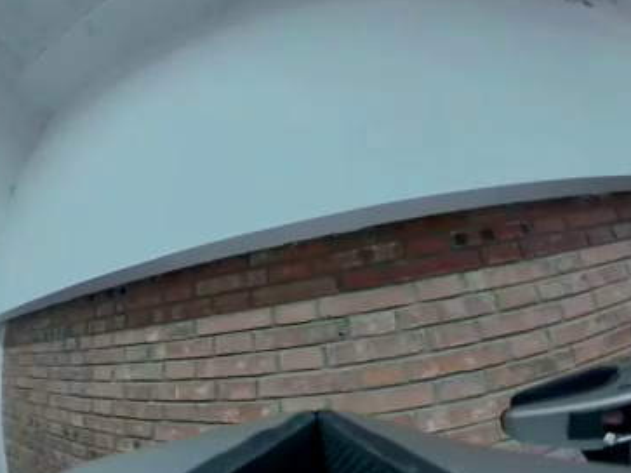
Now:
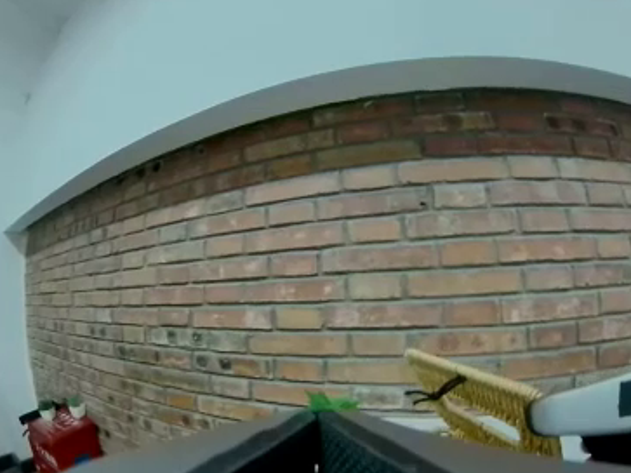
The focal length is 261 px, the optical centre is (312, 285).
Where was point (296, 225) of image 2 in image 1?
[237, 355]
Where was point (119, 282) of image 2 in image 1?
[90, 391]
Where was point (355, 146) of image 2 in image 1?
[284, 285]
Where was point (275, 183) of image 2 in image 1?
[220, 316]
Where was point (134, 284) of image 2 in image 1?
[104, 395]
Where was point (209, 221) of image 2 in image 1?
[166, 346]
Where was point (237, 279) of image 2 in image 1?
[190, 400]
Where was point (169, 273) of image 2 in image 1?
[133, 390]
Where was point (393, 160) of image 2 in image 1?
[315, 296]
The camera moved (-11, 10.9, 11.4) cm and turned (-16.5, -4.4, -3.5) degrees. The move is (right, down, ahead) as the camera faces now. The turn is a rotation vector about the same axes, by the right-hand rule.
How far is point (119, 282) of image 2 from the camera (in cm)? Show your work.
Match in image 1: (90, 391)
Lens distortion: too large to triangulate
Depth by eye ≈ 73.2 cm
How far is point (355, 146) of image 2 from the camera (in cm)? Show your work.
Match in image 1: (284, 285)
Lens distortion: too large to triangulate
Depth by eye ≈ 52.9 cm
